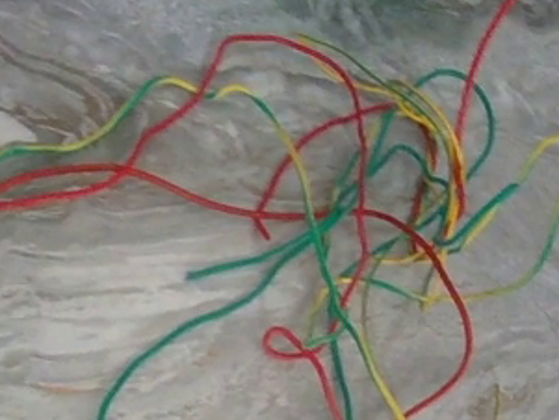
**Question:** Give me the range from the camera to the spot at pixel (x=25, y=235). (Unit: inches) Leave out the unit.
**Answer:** 12.0

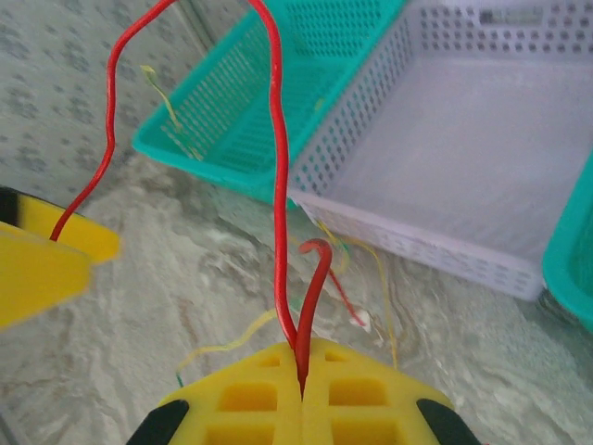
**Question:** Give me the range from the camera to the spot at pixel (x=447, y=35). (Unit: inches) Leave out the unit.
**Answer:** 18.9

